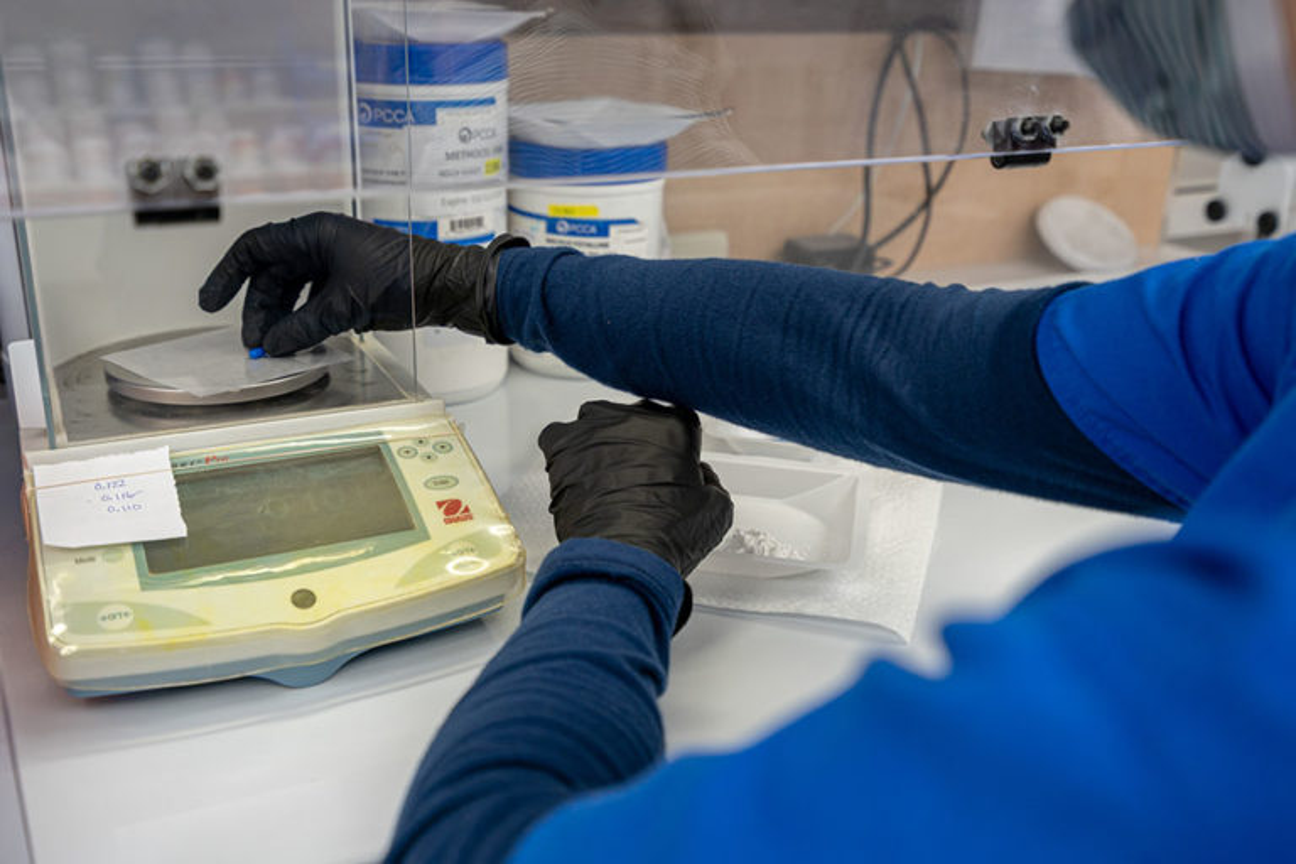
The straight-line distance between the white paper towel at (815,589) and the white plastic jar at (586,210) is 34 cm.
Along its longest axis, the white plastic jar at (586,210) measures 16 cm.
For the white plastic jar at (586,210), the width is 11 cm.
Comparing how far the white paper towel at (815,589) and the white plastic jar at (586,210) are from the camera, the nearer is the white paper towel.
